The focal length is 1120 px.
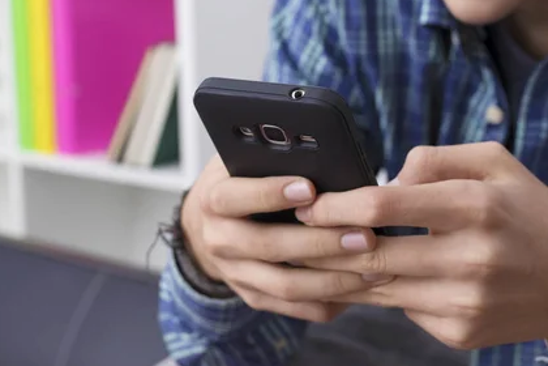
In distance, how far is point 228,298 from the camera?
3.39ft

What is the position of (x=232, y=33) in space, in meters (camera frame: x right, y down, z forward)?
(-0.06, -0.21, 1.58)

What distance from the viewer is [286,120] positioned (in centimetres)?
76

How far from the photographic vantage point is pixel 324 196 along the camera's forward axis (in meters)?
0.81

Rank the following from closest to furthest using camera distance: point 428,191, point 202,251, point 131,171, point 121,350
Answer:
point 428,191 < point 202,251 < point 121,350 < point 131,171

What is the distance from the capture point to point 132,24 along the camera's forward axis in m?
1.77

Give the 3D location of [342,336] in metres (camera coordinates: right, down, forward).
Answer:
(0.08, 0.17, 1.27)

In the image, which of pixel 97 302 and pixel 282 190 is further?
pixel 97 302

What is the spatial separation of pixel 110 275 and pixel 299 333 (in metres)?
0.40

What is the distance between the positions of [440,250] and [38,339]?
0.83 meters

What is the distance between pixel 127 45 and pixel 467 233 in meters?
1.08

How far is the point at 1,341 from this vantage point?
1.52m

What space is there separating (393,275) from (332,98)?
0.16 meters

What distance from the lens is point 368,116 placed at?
118cm

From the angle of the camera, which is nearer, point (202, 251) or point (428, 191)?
point (428, 191)

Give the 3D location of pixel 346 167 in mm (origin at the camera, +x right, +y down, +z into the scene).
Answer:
(51, -11, 791)

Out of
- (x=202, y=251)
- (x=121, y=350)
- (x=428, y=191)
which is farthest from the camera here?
(x=121, y=350)

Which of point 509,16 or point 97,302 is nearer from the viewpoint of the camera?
point 509,16

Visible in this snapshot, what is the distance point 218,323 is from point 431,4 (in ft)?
1.23

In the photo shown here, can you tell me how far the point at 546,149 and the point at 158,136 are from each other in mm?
747

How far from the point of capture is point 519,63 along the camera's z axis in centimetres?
111

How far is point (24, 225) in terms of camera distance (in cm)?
192

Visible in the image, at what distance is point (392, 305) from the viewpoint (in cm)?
86
